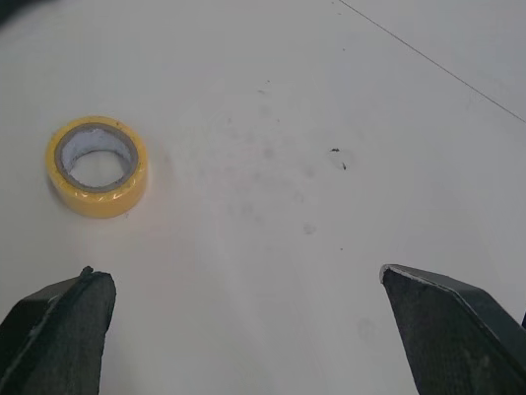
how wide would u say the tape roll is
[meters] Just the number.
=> 0.044
